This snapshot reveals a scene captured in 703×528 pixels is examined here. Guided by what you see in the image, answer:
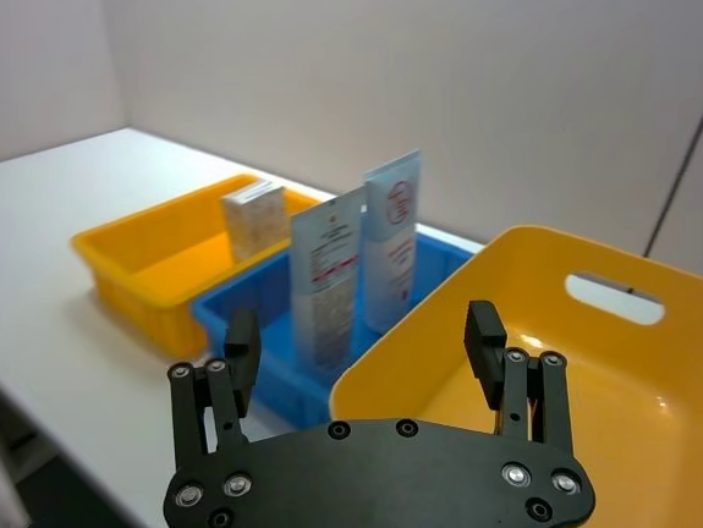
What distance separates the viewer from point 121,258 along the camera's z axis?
0.55 metres

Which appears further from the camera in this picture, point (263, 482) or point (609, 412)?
point (609, 412)

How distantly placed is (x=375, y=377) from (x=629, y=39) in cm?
40.2

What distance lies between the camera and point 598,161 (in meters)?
0.53

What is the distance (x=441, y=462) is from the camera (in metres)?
0.11

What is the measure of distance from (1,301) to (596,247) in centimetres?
62.0

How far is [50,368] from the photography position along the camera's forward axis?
45.5 centimetres

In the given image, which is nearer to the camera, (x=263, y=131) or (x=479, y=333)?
(x=479, y=333)

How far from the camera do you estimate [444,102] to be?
1.949 ft

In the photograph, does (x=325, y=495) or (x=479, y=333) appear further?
(x=479, y=333)

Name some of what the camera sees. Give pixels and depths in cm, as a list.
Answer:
- pouches (328, 270): 36.9 cm

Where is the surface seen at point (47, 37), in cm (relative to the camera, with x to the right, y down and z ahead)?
(-55.4, -41.3, 86.0)

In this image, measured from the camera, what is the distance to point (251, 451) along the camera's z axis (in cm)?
11.7

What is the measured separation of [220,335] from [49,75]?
2.590ft

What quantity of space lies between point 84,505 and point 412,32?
1.13m

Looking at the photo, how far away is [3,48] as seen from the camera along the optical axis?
0.81 meters

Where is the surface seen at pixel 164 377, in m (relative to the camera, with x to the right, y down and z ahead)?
(-0.177, 0.107, 0.449)

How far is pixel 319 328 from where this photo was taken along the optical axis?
0.39 meters
